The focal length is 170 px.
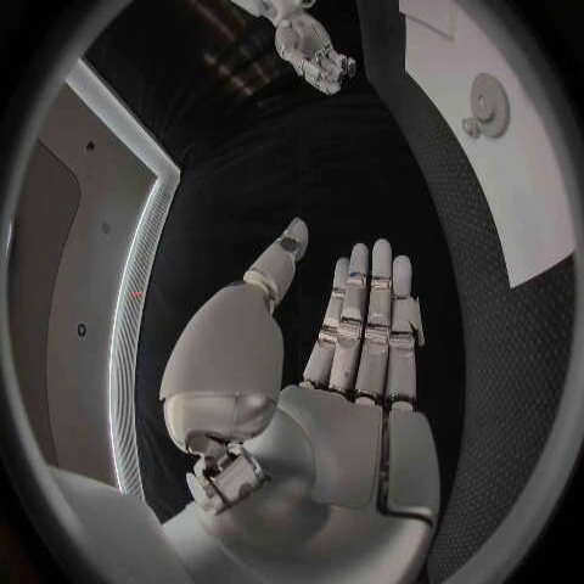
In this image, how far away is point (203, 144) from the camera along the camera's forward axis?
127.7cm

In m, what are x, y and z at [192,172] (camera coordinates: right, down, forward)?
(-0.895, -0.850, 1.156)

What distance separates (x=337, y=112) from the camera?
698 millimetres

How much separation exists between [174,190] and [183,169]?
0.22 metres

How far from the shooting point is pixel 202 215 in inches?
35.20

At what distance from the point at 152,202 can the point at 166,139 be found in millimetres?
570

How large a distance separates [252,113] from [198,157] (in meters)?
0.60

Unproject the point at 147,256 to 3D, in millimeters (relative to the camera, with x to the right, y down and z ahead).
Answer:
(-1246, -252, 1074)

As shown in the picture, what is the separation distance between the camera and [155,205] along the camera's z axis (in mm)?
1175

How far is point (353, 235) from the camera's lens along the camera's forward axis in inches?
21.80

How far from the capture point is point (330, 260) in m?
0.56

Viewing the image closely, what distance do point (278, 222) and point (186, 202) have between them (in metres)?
0.87

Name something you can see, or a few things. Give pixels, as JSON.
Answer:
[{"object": "bright light strip", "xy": [135, 316]}]

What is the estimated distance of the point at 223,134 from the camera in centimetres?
115.6

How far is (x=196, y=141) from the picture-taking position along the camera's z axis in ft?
4.37
